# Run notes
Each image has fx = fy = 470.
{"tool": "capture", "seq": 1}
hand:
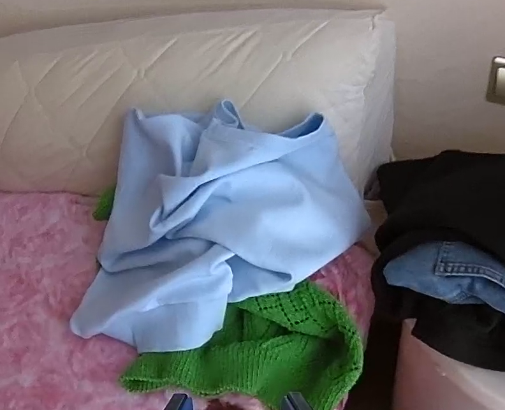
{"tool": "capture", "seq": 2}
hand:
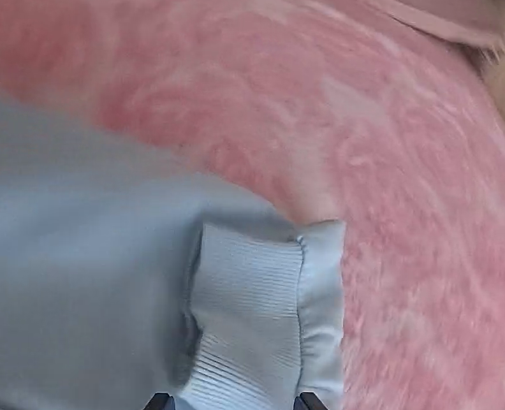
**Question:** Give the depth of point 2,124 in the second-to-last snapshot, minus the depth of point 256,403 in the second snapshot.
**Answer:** 684 mm.

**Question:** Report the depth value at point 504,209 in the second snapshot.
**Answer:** About 385 mm.

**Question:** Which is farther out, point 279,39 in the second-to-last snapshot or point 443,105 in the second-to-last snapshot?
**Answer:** Point 443,105 in the second-to-last snapshot.

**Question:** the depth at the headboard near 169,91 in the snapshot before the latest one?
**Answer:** About 695 mm.

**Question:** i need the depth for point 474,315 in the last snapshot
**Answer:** About 268 mm.

